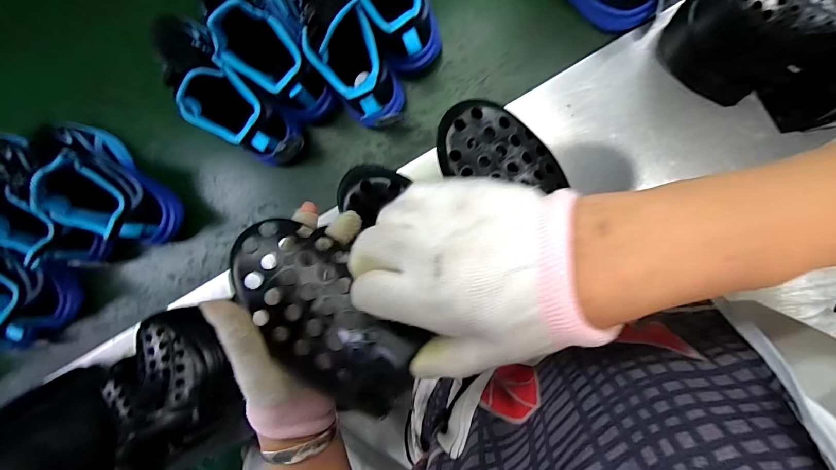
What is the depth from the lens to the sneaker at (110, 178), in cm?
54.2
